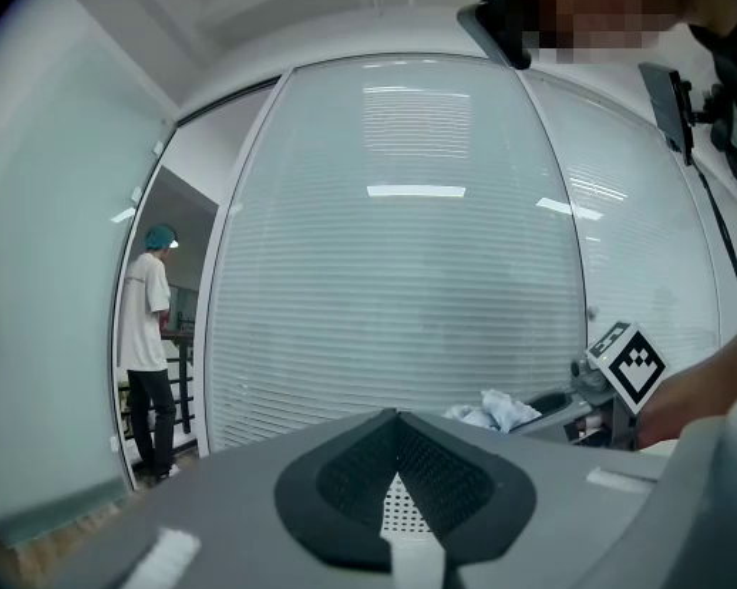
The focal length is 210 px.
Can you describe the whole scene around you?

I'm in a room with frosted or blind-covered glass panels, and through a doorway on the left a person in a teal head covering, white T-shirt and dark trousers is standing. A grey surface and a dark, perforated gripper fill the bottom of the view. On the right are another person's arm, a device carrying a black-and-white square marker and some crumpled pale material, with part of a blurred face at the top.

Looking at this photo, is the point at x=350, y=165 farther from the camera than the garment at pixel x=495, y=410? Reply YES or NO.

YES.

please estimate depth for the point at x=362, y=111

669 mm.

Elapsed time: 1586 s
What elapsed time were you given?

1586 s

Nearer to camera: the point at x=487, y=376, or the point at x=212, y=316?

The point at x=487, y=376.

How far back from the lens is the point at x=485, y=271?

493 mm.

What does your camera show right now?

A wide-angle indoor view past a dark gripper at the bottom, facing a glass partition with blinds and an open doorway where someone in a white T-shirt stands.

